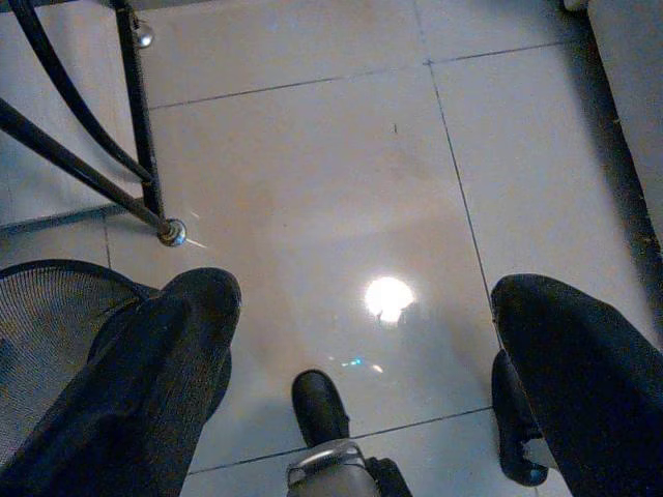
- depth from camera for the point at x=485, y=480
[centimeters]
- The point at x=485, y=480 sits about 61.1 cm away.
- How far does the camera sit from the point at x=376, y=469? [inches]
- Its depth is about 13.8 in.
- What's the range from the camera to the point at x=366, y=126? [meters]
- About 0.685 m from the camera.
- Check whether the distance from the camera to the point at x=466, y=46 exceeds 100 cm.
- No
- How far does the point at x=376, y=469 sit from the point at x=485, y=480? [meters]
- It's about 0.355 m.
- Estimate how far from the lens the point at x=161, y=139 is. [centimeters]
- About 66.8 cm from the camera.
